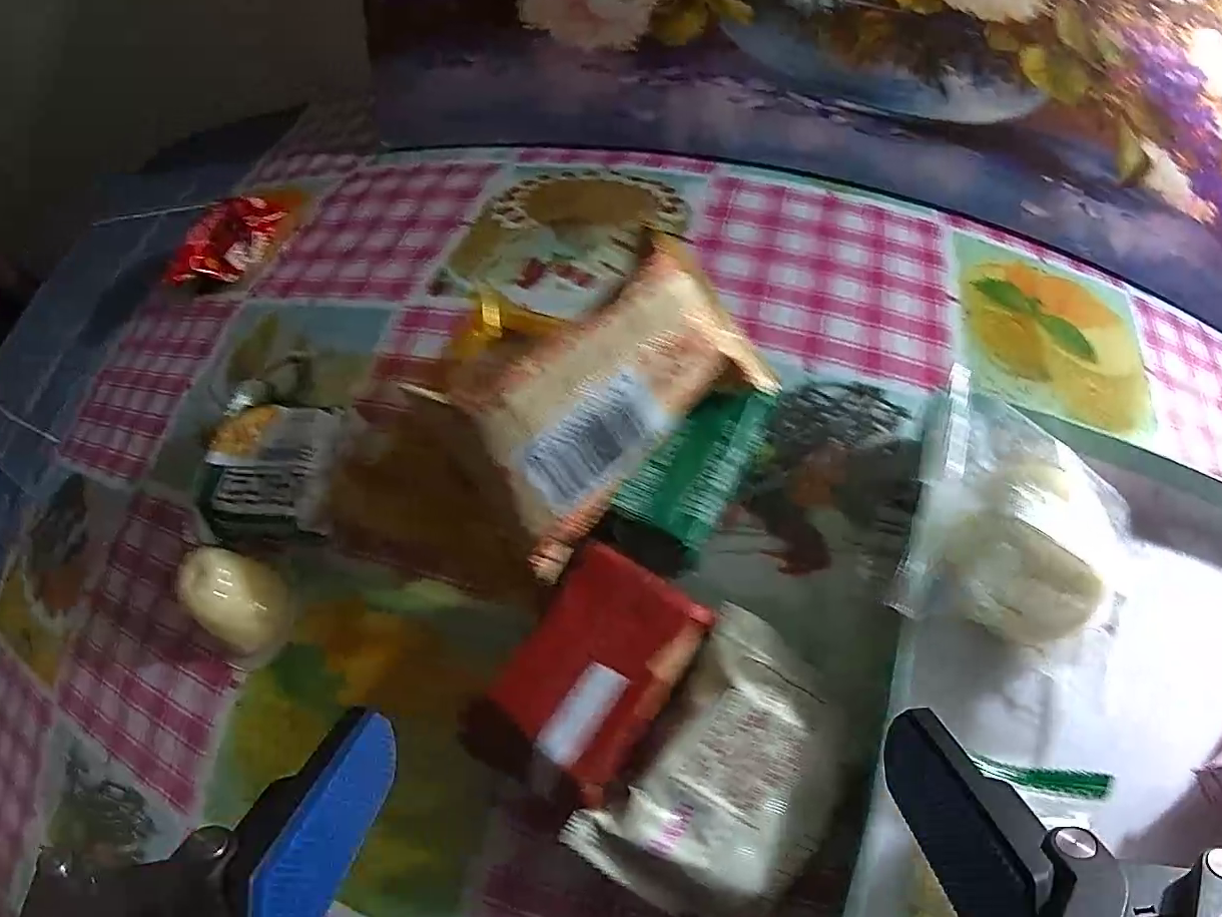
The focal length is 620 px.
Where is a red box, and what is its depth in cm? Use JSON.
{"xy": [599, 706], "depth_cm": 16.3}
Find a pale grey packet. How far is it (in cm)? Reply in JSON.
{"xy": [719, 786], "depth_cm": 15.4}
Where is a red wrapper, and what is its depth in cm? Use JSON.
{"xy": [228, 250], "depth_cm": 27.3}
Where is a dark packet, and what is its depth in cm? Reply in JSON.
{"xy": [268, 475], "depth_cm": 20.1}
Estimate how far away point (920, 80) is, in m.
0.218
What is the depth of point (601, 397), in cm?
15.8
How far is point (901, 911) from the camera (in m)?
0.139
